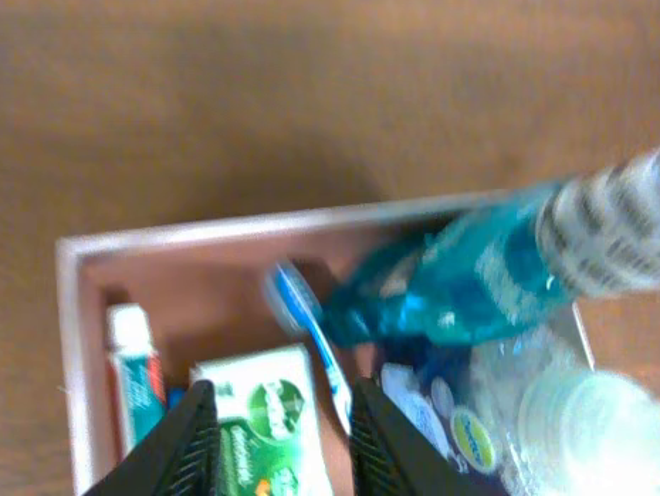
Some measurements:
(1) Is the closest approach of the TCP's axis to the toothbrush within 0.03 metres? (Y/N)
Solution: N
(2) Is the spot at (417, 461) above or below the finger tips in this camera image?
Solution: below
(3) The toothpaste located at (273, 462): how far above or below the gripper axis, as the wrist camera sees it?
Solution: 0.104 metres down
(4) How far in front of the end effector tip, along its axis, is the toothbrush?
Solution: 0.126 metres
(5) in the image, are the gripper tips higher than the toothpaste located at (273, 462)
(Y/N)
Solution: Y
